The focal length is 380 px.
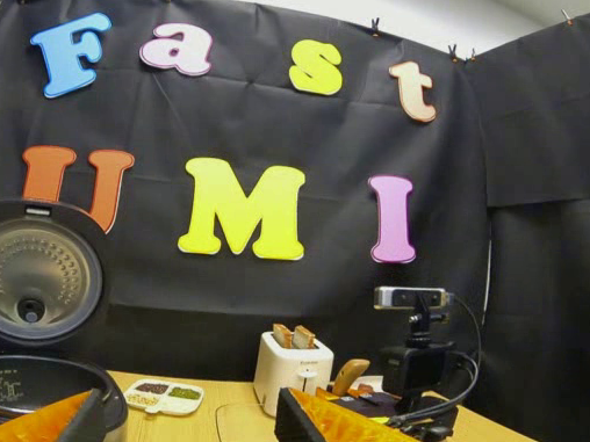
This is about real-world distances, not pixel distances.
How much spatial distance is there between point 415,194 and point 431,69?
578 mm

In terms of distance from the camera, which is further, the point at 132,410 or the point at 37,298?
the point at 132,410

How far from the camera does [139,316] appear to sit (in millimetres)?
845

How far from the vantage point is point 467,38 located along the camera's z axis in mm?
1382

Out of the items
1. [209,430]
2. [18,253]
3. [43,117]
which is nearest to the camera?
[18,253]

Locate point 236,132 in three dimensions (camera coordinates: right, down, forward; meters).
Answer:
(-0.156, -0.281, 1.002)

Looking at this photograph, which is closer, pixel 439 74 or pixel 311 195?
pixel 311 195

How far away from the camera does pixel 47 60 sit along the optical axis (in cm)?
88.2

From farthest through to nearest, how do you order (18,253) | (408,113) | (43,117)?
(408,113) > (43,117) > (18,253)

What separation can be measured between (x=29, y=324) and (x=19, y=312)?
24 mm

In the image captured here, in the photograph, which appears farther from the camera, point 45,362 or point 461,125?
point 461,125

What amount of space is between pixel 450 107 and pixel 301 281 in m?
0.863

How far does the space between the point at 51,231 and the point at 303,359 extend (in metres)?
0.474

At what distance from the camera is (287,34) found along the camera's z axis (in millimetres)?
1109

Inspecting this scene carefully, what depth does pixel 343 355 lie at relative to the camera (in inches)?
38.02

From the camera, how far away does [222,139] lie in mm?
992

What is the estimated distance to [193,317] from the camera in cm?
88.5

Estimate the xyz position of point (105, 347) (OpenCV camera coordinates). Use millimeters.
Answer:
(-468, 371, 801)

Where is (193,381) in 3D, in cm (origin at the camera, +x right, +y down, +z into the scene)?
(-22.4, 43.5, 78.2)

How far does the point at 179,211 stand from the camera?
930 mm

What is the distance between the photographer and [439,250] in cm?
107.2

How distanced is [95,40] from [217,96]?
0.480m

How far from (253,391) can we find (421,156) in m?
0.900
